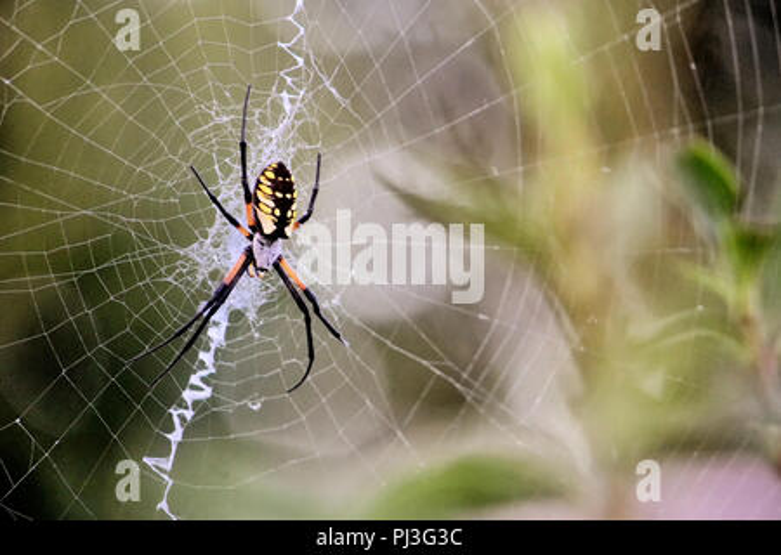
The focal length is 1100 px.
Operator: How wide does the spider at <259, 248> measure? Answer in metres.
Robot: about 0.042 meters
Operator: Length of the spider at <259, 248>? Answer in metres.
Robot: about 0.070 meters
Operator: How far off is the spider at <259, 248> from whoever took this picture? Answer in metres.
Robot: about 0.259 meters
